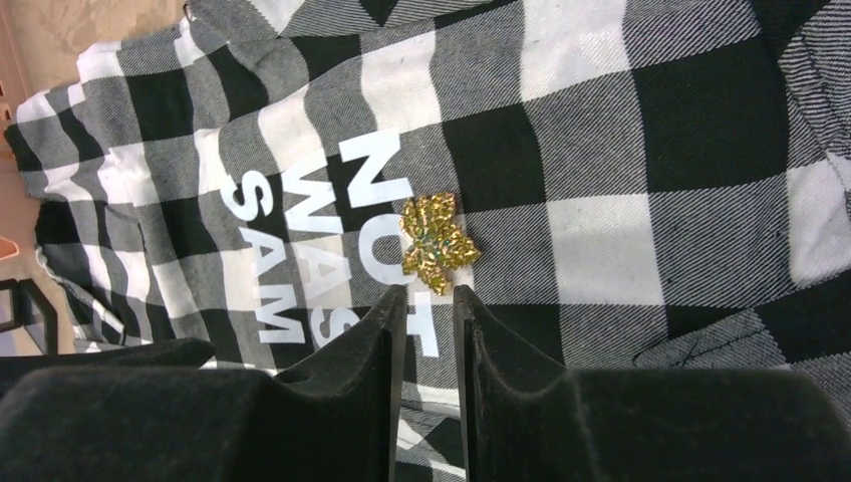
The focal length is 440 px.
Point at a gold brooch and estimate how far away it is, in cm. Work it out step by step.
Location: (442, 251)
Endpoints: (413, 199), (450, 280)
Size in pixels = sqrt((450 - 413)^2 + (280 - 199)^2) = 89 px
Physical size ≈ 3.8 cm
Distance = focal length * physical size / size in pixels = 440 * 3.8 / 89 = 18.8 cm
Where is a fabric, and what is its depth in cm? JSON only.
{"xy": [627, 128], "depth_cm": 13.4}
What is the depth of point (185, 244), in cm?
28.4
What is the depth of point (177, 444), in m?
0.03
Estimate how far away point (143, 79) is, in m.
0.26
